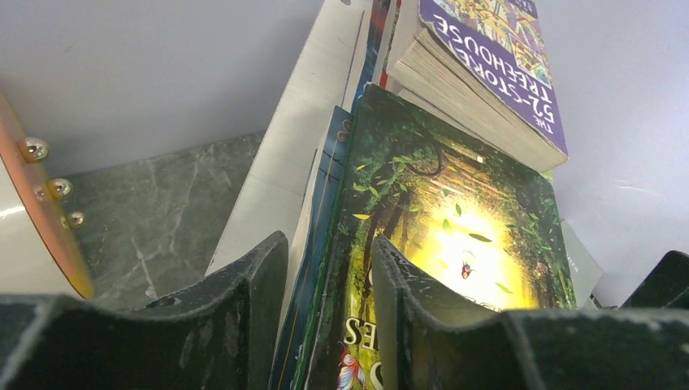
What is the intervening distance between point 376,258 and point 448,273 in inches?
2.35

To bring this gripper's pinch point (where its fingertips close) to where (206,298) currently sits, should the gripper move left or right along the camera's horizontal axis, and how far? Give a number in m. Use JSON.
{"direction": "left", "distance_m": 0.025}

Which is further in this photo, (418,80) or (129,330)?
(418,80)

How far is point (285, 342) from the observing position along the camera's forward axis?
120 mm

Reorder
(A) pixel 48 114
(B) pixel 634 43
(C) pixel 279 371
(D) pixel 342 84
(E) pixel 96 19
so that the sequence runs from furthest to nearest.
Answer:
(B) pixel 634 43 > (A) pixel 48 114 > (E) pixel 96 19 > (D) pixel 342 84 > (C) pixel 279 371

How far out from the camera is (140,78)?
0.431 meters

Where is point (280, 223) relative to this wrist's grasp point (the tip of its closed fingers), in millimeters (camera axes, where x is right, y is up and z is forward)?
(-32, 1, 64)

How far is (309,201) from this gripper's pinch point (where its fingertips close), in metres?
0.019

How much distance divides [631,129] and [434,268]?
0.813 metres

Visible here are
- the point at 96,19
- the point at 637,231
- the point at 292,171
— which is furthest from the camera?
the point at 637,231

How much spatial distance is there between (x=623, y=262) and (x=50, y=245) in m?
1.045

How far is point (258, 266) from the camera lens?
0.101 m

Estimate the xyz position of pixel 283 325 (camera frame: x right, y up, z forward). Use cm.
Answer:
(-2.1, -4.5, 12.3)

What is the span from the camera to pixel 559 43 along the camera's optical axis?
2.534ft

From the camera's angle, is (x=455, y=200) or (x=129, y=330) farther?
(x=455, y=200)

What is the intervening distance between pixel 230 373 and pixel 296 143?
192mm

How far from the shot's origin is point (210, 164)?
1.961 feet

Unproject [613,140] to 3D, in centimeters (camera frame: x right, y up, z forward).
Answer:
(58.6, 12.2, 75.1)

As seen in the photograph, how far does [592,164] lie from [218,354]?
3.115 feet

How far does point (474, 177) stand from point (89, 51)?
1.345 feet

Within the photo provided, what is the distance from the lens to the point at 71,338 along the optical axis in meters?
0.033

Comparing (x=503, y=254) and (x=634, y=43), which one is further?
(x=634, y=43)

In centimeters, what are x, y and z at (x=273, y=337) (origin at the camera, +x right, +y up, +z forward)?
(-2.2, -4.4, 11.0)

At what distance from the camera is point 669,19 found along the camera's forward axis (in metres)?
0.630

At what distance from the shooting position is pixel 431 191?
17.7 cm

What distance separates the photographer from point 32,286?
28.3cm

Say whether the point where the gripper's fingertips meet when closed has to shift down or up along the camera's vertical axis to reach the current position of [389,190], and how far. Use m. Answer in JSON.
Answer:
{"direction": "up", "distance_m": 0.021}
